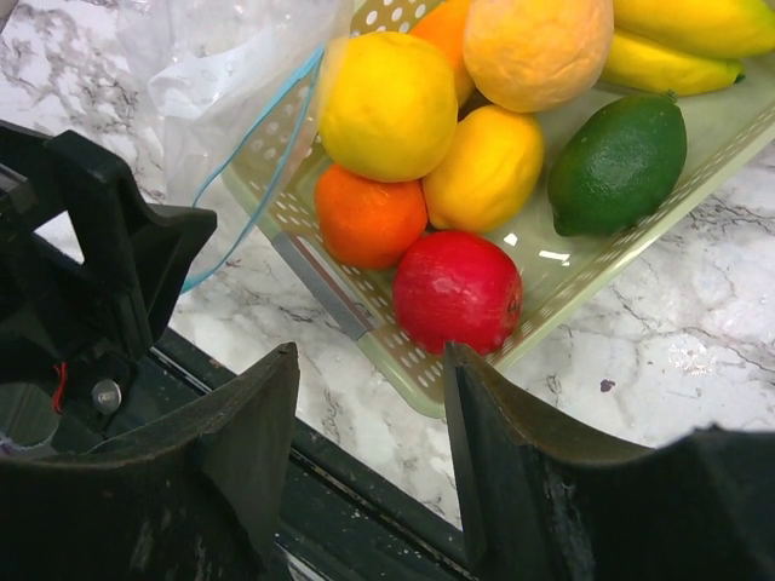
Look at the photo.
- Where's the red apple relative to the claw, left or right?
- Relative to the gripper, the red apple is on the right.
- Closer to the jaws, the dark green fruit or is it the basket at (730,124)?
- Between the basket and the dark green fruit, the end-of-arm tool is nearest to the dark green fruit.
